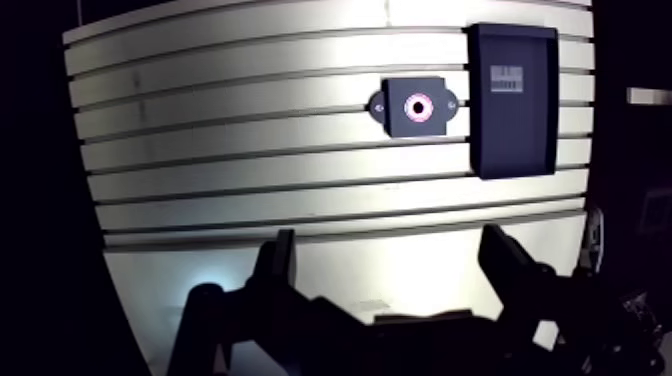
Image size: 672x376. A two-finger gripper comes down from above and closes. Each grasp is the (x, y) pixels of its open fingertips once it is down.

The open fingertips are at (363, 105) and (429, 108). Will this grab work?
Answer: No

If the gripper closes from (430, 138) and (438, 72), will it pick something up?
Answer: Yes

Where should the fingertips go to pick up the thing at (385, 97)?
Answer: [[413, 71], [415, 139]]

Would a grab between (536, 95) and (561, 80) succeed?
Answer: Yes

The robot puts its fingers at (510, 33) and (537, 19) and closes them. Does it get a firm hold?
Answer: No

